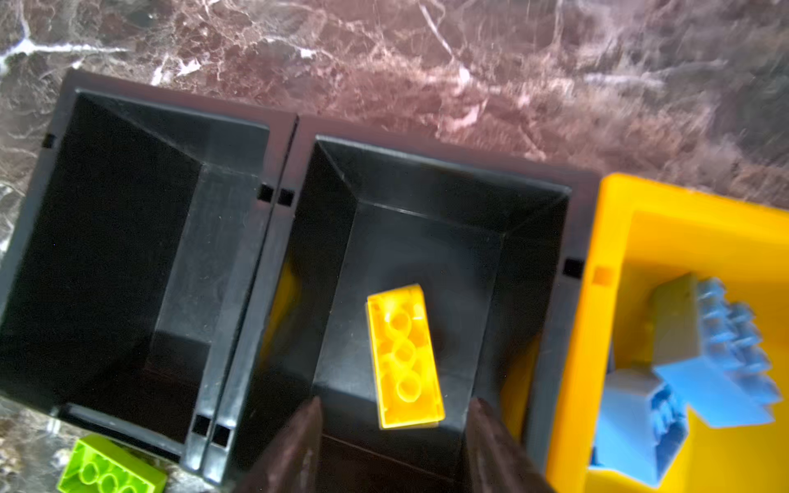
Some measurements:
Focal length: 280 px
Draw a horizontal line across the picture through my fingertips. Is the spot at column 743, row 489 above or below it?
In the picture, the spot at column 743, row 489 is below the fingertips.
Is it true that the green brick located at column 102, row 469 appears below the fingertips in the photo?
Yes.
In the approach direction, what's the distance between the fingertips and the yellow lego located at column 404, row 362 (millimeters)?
35 millimeters ahead.
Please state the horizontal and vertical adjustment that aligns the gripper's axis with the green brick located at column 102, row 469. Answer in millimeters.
It's 190 millimeters left and 113 millimeters down in the gripper's frame.
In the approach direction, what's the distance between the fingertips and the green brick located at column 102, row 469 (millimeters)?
43 millimeters ahead.
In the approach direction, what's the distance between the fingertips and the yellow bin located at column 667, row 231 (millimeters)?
39 millimeters ahead.
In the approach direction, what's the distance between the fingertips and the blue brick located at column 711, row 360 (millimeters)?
20 millimeters ahead.
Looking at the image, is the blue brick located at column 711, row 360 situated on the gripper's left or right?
I'm going with right.
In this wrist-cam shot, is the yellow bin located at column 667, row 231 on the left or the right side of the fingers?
The yellow bin located at column 667, row 231? right.
